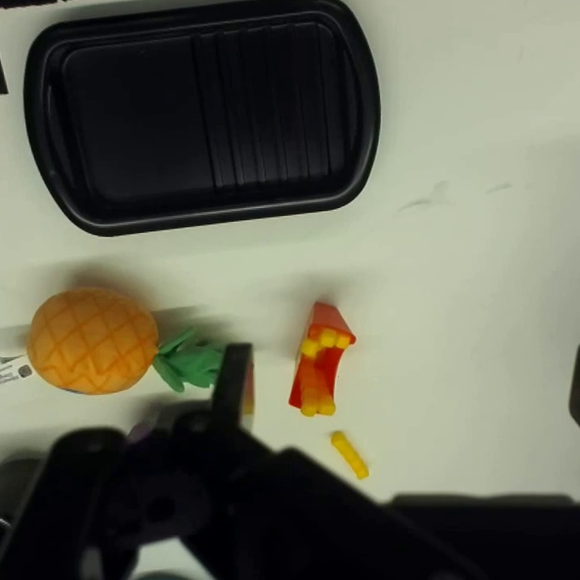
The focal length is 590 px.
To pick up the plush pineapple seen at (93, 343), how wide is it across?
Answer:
It's about 9 cm across.
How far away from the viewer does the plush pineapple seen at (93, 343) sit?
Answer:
Its depth is about 44 cm.
